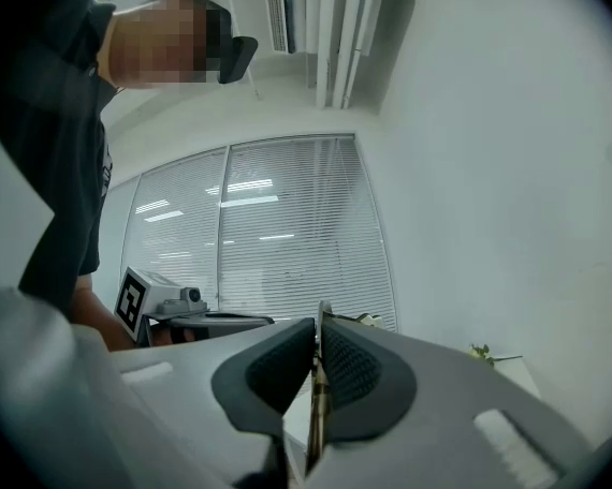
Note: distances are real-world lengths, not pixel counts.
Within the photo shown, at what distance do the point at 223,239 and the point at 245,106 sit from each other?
1397 millimetres

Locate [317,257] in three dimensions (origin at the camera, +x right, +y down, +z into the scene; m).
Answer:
(0.068, 0.083, 0.989)

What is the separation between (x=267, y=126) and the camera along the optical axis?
121.5 cm

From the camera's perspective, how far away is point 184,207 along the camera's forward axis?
1096 mm

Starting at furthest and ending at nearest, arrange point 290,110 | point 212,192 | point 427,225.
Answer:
point 290,110, point 212,192, point 427,225

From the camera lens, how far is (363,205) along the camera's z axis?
104.5 centimetres

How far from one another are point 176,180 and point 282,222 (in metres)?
1.07

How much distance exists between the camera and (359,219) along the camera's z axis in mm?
1027

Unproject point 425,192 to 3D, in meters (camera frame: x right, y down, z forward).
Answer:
(0.749, -0.324, 0.835)

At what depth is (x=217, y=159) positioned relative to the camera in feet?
3.82

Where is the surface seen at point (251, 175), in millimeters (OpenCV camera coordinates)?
(-409, -510, 1123)

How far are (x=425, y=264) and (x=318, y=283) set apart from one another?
73.0 centimetres

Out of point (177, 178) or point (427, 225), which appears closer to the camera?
point (427, 225)

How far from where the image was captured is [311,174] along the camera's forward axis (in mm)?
1105

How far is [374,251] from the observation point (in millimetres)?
982

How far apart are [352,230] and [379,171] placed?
0.53 meters

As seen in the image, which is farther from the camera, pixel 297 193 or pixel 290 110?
pixel 290 110

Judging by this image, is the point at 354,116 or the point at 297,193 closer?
the point at 297,193

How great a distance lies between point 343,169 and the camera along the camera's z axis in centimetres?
110.5

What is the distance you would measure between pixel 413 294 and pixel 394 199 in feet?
2.16

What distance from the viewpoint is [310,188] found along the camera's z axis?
108.2 centimetres

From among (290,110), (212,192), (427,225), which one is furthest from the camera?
(290,110)

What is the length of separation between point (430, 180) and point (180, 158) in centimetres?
200.8
